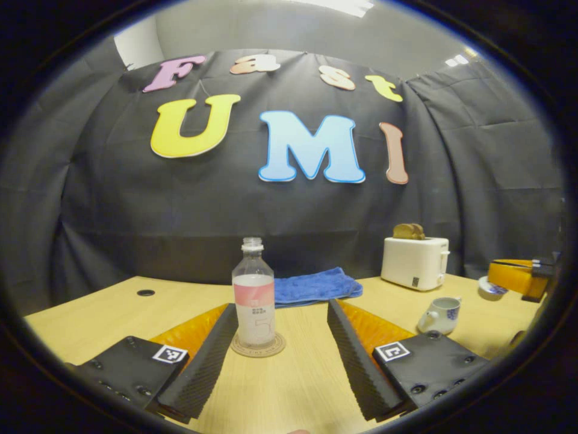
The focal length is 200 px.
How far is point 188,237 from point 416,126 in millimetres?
1235

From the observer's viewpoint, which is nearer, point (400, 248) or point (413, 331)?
point (413, 331)

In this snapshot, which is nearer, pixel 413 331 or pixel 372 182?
pixel 413 331

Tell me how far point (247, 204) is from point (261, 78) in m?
0.690

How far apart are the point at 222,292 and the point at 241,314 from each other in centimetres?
33.4

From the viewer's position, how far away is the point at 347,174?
2.118ft

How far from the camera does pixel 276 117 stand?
2.051 ft

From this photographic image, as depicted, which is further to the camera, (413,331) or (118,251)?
(118,251)

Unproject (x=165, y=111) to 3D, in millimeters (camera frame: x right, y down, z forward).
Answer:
(-517, -519, 571)

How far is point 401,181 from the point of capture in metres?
0.698

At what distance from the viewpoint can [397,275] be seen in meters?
0.548

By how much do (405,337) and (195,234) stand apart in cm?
61.7

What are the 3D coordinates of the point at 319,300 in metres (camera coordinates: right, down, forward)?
(0.084, 0.251, 0.464)

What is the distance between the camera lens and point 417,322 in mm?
288

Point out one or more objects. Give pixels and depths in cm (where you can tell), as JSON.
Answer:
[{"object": "table", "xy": [90, 313]}, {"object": "coaster", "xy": [257, 346], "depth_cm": 25.0}]

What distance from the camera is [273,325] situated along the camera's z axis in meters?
0.264

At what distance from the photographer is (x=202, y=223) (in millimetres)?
571

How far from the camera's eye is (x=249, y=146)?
2.003ft
